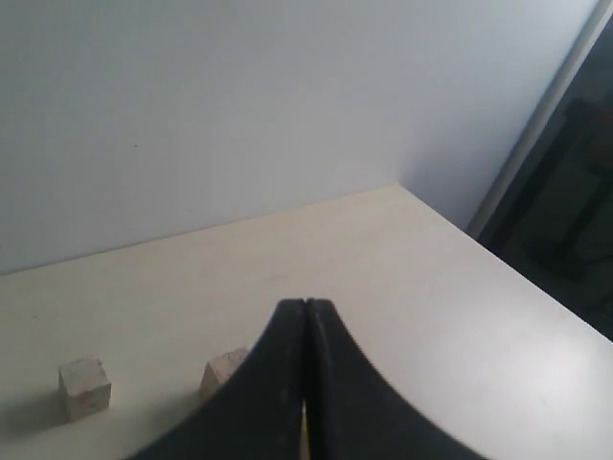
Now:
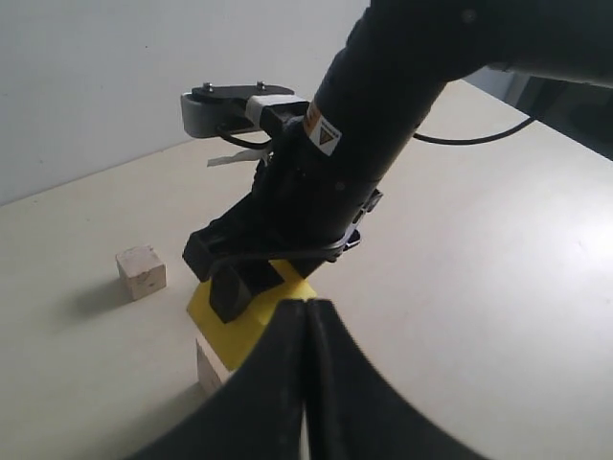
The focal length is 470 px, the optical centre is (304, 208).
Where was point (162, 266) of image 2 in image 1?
[108, 386]
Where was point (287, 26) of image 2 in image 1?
[277, 144]
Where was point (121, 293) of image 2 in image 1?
[57, 412]
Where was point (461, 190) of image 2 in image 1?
[428, 325]
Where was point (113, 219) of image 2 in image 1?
[64, 320]
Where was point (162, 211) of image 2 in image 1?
[119, 316]
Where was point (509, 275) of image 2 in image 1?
[472, 428]
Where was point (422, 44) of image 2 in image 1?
moved
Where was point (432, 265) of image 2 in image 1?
hidden
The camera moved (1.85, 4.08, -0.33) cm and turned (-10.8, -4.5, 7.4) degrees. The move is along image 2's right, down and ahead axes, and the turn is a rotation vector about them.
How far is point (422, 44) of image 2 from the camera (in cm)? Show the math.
Same point in image 1: it moved, so can't triangulate
Depth by eye ≈ 21.1 cm
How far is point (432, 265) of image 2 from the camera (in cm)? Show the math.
Same point in image 1: hidden, so can't triangulate
Depth by eye ≈ 61.4 cm
